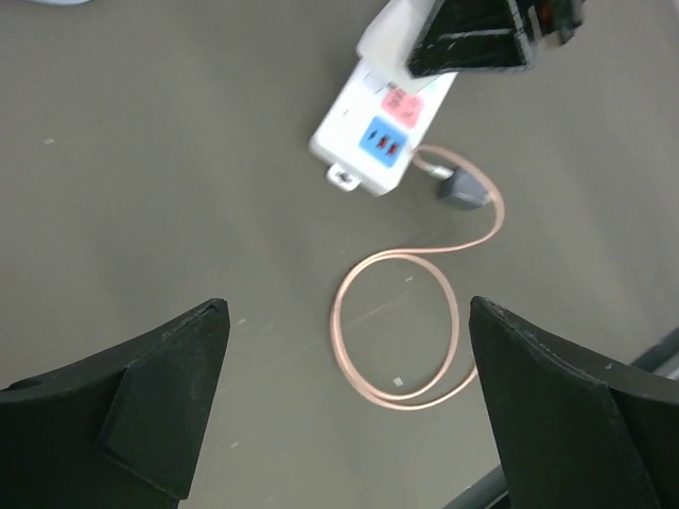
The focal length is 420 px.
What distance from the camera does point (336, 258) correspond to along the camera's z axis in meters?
0.353

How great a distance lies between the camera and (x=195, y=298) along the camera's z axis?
31.4cm

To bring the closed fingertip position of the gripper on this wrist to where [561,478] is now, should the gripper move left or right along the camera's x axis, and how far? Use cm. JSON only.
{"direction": "right", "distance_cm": 4.3}

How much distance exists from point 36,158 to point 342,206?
0.228m

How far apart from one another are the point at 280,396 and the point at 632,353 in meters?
0.385

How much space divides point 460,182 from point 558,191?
0.468 feet

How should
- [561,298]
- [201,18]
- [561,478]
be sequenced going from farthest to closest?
1. [561,298]
2. [201,18]
3. [561,478]

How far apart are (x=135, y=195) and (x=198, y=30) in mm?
147

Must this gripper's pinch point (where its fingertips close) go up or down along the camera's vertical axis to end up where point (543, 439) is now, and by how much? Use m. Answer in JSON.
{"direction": "down", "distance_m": 0.022}

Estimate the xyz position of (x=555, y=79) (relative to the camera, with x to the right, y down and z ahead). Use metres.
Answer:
(0.231, -0.194, 0.451)

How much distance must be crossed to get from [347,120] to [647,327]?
0.406m

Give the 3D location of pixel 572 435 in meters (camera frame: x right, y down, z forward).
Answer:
(0.044, 0.035, 0.079)

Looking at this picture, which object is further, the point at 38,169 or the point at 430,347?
the point at 430,347

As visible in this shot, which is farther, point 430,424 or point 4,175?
point 430,424

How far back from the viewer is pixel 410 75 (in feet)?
0.933

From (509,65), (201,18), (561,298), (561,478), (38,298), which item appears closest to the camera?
(561,478)

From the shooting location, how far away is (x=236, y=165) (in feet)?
1.096

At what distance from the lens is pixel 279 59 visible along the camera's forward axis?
355 millimetres

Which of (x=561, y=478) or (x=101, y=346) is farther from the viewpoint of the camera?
(x=101, y=346)

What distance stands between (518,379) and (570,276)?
0.379m

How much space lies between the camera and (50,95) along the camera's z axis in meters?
0.297

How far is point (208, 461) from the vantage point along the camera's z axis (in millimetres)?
306

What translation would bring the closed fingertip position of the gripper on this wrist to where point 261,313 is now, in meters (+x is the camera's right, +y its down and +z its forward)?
(-0.067, 0.027, 0.180)

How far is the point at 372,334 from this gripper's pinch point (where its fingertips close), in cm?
21.4

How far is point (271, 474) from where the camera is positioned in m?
0.319

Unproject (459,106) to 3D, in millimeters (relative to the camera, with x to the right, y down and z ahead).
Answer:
(114, -147, 407)

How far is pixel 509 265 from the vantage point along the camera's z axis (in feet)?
1.336
